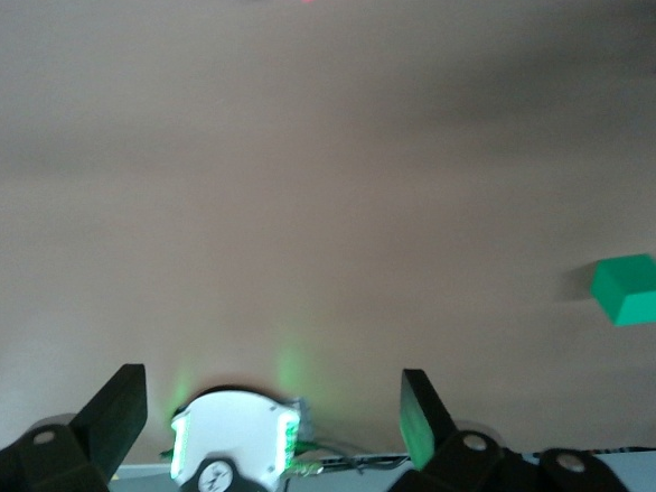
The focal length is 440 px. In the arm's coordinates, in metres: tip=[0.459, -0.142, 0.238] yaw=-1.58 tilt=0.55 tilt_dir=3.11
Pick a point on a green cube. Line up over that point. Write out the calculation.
Green cube: at (625, 279)
Going straight down, the gripper lands at: (289, 127)
Error right in the image: about 0.336 m
Error up in the image: about -0.162 m
Image right, in the arm's axes = (cos(yaw), sin(yaw)) = (cos(-1.58), sin(-1.58)) = (-0.009, -1.000)
Image up, in the arm's axes = (-sin(yaw), cos(yaw)) = (1.000, -0.009)
Move = error right * image right + error up * image up = 0.336 * (-0.009, -1.000) + (-0.162) * (1.000, -0.009) = (-0.165, -0.335) m
Target = tip + move = (0.459, -0.142) + (-0.165, -0.335) = (0.294, -0.477) m
Distance to move = sqrt((-0.165)^2 + (-0.335)^2) = 0.373 m
Lined up already (within 0.02 m)? 0.373 >= 0.02, so no
